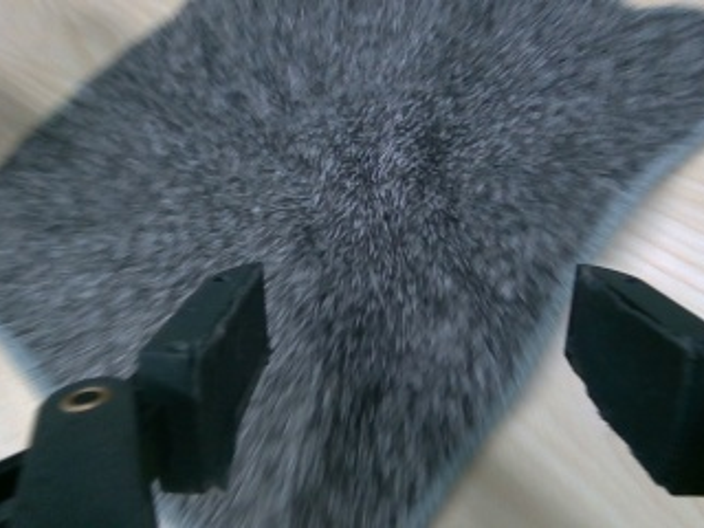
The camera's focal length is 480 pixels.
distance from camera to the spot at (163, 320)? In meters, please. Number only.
0.183
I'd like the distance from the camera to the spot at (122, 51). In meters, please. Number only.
0.270
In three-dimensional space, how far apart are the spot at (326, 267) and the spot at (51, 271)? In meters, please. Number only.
0.119
